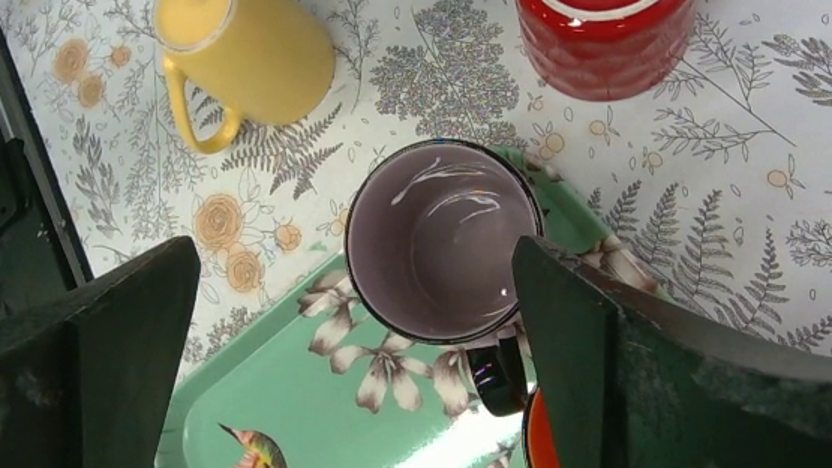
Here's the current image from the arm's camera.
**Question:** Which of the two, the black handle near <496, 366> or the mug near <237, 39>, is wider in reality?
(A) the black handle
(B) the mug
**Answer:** (B) the mug

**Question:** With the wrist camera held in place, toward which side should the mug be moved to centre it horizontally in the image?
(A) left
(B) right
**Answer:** (B) right

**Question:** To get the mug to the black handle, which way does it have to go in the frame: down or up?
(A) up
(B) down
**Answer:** (B) down

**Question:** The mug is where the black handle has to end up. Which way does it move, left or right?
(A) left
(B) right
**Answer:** (A) left

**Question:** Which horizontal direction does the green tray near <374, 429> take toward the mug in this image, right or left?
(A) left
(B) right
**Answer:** (A) left

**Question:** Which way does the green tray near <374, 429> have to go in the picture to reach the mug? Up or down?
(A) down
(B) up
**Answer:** (B) up

